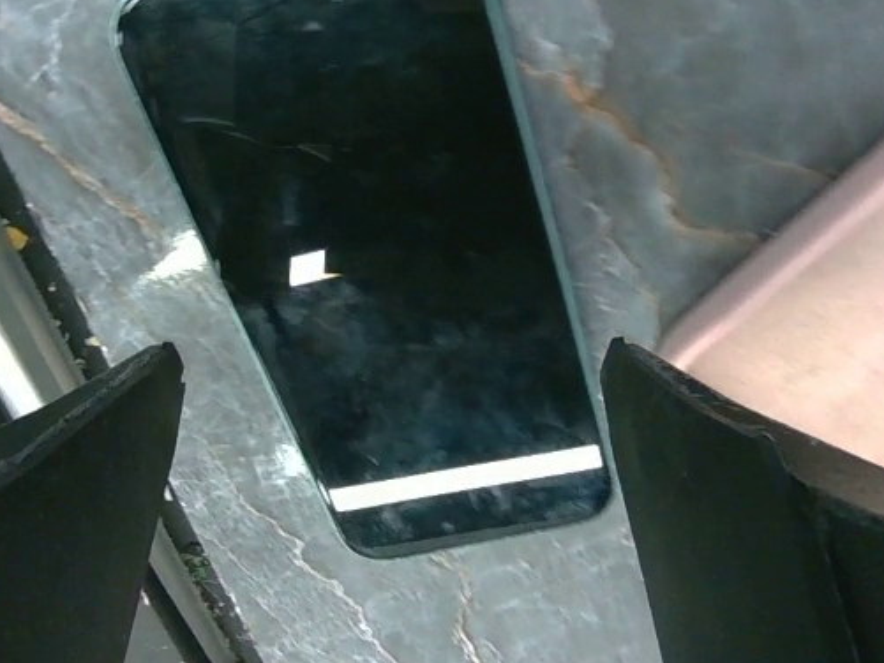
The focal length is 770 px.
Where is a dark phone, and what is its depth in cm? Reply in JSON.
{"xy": [313, 57], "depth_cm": 14.4}
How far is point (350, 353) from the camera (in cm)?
17.3
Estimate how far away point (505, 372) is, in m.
0.17
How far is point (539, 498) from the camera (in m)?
0.19
